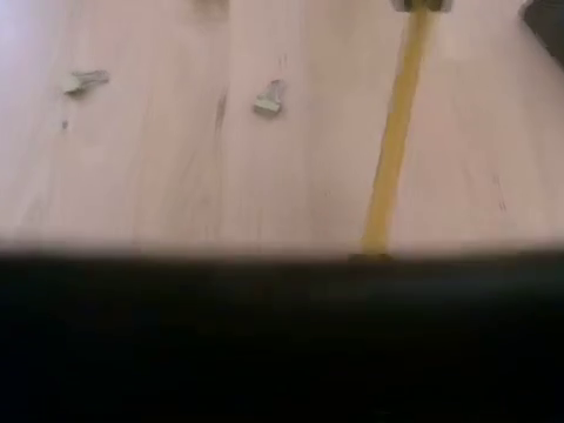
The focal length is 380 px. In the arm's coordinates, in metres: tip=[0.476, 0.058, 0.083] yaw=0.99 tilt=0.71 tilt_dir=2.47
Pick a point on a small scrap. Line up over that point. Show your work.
Small scrap: pixel (267, 106)
Where the gripper would land: (334, 304)
Error right in the picture ≈ -0.040 m
Error up in the picture ≈ 0.110 m
Picture right, in the arm's axes = (cos(yaw), sin(yaw)) = (cos(0.99), sin(0.99)) = (0.549, 0.836)
Picture up, in the arm's axes = (-sin(yaw), cos(yaw)) = (-0.836, 0.549)
Move = error right · picture right + error up · picture up = -0.040 · (0.549, 0.836) + 0.110 · (-0.836, 0.549) = (-0.114, 0.027) m
Target = tip + move = (0.476, 0.058) + (-0.114, 0.027) = (0.362, 0.085) m
Length of the move = √((-0.114)² + 0.027²) = 0.117 m
Lined up to begin with (within 0.02 m)? 0.117 ≥ 0.02, so no
